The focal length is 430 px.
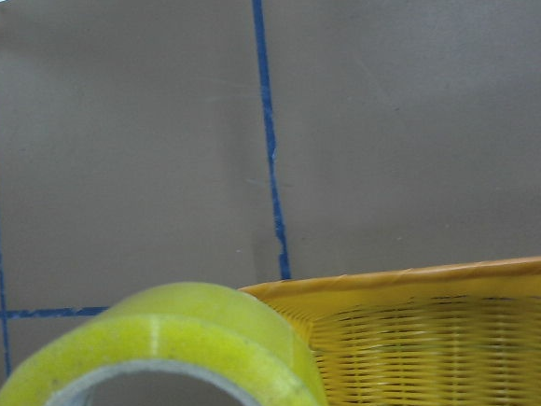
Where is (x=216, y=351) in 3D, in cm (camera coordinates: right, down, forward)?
(-1.4, 3.8, 10.9)

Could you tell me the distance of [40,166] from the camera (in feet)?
1.747

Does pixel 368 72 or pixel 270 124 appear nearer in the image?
pixel 368 72

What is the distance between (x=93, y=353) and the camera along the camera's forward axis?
0.359 feet

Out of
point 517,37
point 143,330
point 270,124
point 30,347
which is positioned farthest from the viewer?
point 30,347

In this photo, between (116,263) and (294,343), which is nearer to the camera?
(294,343)

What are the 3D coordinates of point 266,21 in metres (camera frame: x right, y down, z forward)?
(-0.004, -0.172, 0.411)

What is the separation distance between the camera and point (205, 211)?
0.432m

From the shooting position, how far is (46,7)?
53.7 cm

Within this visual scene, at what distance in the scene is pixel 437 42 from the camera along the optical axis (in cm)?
34.7

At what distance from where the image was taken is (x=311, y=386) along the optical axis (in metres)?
0.113

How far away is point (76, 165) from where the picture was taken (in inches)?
19.97

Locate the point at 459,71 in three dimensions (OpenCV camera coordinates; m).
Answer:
(0.149, -0.104, 0.340)

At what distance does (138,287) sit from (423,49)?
36.0 centimetres

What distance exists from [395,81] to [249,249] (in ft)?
0.649

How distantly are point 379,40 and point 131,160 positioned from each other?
28.1cm

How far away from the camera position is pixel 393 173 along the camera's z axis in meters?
0.358

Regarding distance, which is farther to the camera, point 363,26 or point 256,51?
point 256,51

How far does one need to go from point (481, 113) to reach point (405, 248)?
12.1cm

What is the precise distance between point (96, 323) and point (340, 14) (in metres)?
0.350

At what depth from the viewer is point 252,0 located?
419 mm

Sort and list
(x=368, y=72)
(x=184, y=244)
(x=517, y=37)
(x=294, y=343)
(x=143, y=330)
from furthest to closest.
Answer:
1. (x=184, y=244)
2. (x=368, y=72)
3. (x=517, y=37)
4. (x=294, y=343)
5. (x=143, y=330)

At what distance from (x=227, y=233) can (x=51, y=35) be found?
0.344 m
